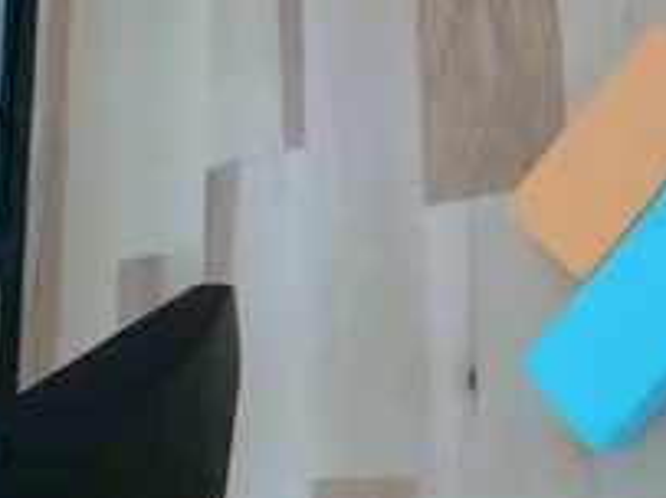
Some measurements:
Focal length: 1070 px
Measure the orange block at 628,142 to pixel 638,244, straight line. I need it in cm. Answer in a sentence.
Measured point to point, the orange block at 628,142 and pixel 638,244 are 2.5 cm apart.
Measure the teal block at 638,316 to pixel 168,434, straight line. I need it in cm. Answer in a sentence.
Measured point to point, the teal block at 638,316 and pixel 168,434 are 17.8 cm apart.
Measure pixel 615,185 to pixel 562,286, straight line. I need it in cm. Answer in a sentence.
Measured point to point, pixel 615,185 and pixel 562,286 are 3.4 cm apart.
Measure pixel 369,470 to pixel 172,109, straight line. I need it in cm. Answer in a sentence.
Measured point to point, pixel 369,470 and pixel 172,109 are 14.8 cm apart.
